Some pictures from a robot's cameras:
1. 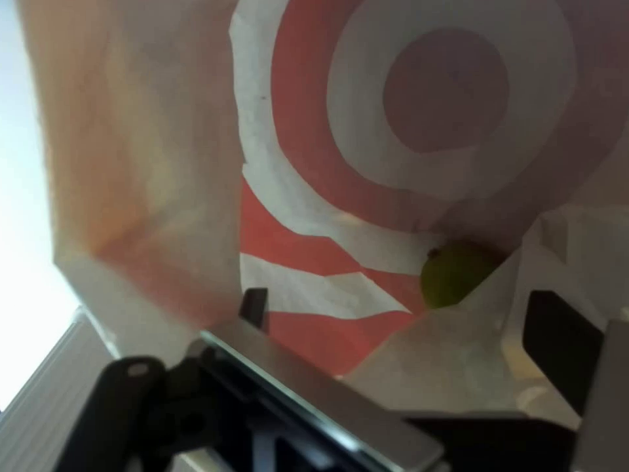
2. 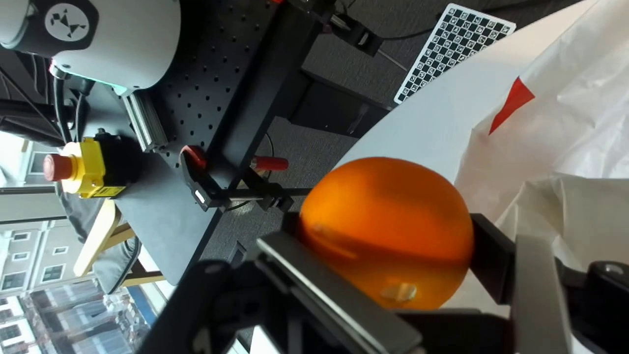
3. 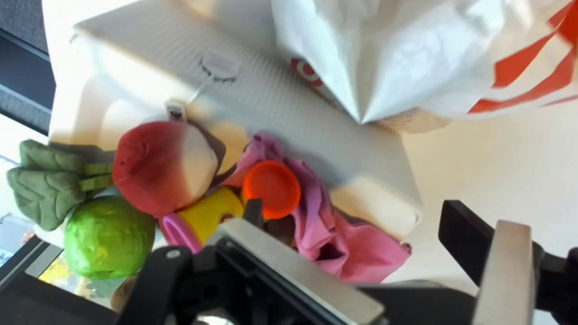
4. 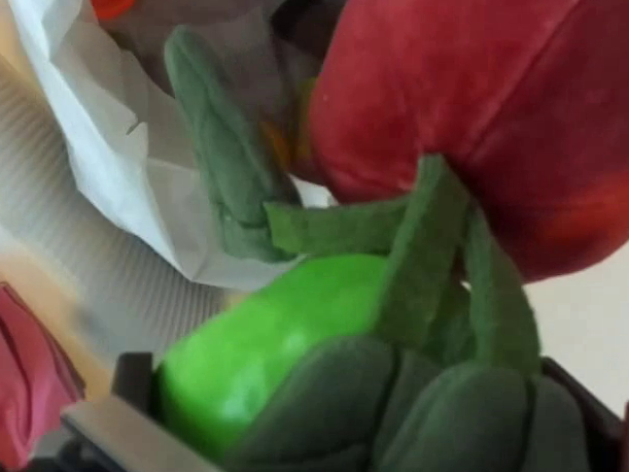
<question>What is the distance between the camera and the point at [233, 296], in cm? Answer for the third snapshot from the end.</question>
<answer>Approximately 10.6 cm.</answer>
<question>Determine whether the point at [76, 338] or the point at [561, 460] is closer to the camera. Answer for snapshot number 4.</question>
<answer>the point at [561, 460]</answer>
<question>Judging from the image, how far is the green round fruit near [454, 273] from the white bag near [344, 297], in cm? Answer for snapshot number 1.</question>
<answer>~6.4 cm</answer>
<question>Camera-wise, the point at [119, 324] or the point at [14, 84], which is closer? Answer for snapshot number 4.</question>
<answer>The closer one is the point at [119, 324].</answer>
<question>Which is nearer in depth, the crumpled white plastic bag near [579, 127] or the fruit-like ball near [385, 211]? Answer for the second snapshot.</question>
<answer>The fruit-like ball sits closer.</answer>
